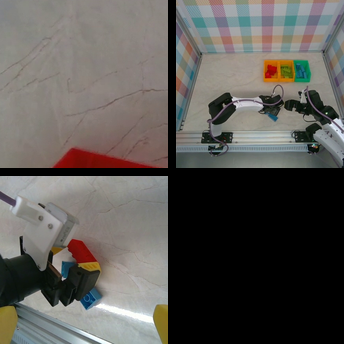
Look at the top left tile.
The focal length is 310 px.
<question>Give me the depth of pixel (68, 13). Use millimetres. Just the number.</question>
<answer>106</answer>
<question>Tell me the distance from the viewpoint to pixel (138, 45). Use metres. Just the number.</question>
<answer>0.102</answer>
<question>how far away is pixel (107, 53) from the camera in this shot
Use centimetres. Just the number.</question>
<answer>10.4</answer>
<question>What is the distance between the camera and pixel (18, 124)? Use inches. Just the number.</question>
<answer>4.4</answer>
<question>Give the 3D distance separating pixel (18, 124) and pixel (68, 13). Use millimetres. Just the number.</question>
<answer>41</answer>
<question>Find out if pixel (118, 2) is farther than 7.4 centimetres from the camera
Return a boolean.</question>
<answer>True</answer>
